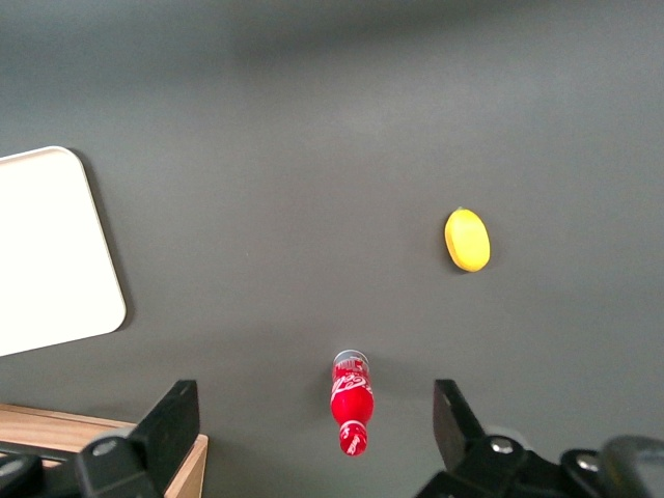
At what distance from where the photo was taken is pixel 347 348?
57.9cm

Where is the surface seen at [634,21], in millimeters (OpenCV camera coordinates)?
(399, -306, 532)

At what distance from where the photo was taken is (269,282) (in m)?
0.568

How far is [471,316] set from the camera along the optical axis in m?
0.575

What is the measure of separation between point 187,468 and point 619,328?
0.637m

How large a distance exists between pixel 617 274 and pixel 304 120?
1.627ft

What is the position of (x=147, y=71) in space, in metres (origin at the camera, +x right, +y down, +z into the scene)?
(-0.255, -0.241, 0.535)

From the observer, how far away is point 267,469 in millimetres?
598

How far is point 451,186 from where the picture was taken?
21.82 inches

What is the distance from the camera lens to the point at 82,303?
1.863 ft

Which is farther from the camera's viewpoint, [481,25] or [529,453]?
[481,25]

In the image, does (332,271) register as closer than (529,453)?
No

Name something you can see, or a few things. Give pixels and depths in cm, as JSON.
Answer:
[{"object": "coke bottle", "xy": [352, 403], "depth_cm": 45.5}]

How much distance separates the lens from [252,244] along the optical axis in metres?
0.562

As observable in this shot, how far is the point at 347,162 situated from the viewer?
21.66 inches

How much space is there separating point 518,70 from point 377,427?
1.788 ft

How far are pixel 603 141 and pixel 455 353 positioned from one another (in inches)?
14.20

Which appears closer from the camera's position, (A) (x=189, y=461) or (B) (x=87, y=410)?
(A) (x=189, y=461)
